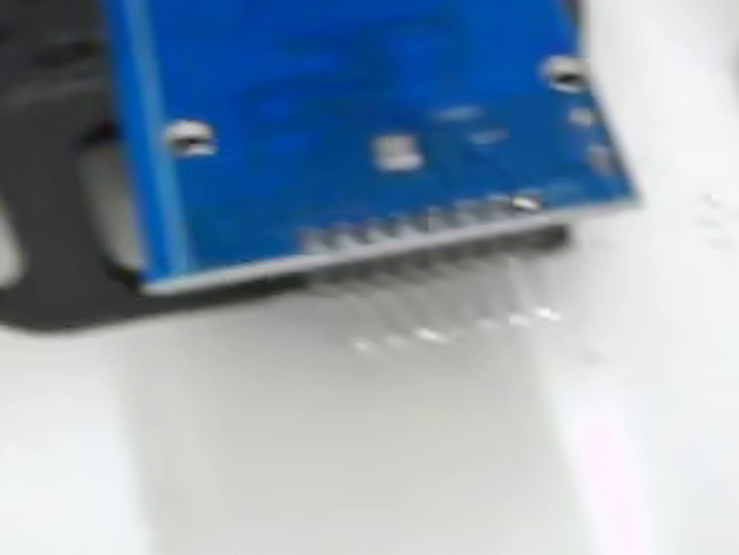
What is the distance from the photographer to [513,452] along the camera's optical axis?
1.173 feet

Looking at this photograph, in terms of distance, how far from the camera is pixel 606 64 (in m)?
0.42

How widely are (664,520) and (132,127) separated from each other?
132mm

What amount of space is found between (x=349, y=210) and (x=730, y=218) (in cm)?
12.6

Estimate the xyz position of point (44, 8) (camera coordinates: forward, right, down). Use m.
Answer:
(0.344, -0.066, -0.055)

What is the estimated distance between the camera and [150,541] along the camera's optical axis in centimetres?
34.9

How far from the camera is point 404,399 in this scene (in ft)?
1.20

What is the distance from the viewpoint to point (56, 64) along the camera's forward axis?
0.33 m

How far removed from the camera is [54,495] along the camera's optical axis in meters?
0.36

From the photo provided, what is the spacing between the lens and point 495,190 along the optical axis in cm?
29.9

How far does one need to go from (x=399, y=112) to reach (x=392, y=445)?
0.08m

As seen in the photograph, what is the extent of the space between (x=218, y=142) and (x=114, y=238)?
2.60 inches

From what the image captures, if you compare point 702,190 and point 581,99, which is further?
point 702,190

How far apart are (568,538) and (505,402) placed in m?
0.04

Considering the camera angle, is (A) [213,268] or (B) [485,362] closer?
(A) [213,268]

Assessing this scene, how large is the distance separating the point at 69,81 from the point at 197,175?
42mm

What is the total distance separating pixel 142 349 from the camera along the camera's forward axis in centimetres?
37.6

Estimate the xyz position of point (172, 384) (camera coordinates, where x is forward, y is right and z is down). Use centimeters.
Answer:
(37.1, -4.2, 2.3)

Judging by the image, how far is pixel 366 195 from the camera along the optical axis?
301mm

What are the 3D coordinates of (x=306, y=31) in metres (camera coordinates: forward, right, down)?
(0.324, -0.012, -0.046)
